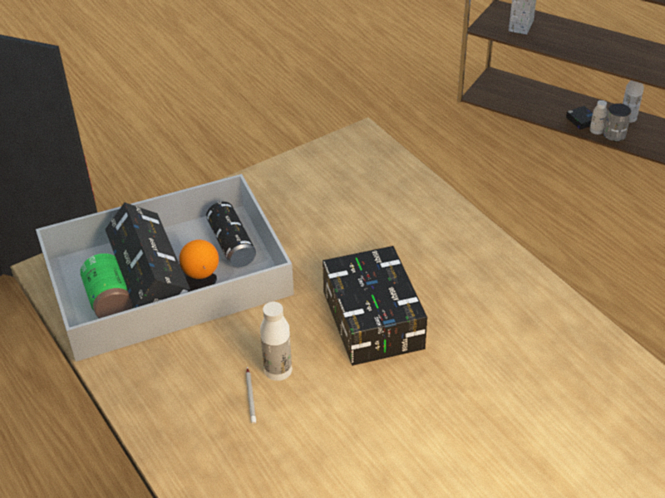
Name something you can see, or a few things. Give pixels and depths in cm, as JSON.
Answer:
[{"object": "jar", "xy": [105, 285], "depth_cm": 167.9}, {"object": "bottle", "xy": [275, 343], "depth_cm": 155.9}]

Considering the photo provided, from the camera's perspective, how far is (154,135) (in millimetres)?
3510

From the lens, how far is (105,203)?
3251 mm

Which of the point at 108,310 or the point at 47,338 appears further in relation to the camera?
the point at 47,338

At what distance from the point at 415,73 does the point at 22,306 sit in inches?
65.75

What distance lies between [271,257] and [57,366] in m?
1.175

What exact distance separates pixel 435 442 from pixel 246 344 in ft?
1.174

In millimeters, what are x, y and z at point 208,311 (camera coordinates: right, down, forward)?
(-208, 105, 1702)

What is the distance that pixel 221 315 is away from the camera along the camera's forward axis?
5.646 ft

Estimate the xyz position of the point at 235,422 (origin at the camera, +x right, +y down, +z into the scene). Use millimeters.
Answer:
(-148, 267, 1561)

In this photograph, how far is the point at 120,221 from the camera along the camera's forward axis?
176.7 centimetres

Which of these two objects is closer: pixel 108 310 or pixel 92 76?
pixel 108 310

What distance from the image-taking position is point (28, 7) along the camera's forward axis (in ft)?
13.632

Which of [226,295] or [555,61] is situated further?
[555,61]

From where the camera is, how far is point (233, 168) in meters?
3.370

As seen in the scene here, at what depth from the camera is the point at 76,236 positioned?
1818mm

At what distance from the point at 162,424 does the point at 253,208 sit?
1.507 feet

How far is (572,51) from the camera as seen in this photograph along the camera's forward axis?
10.929ft
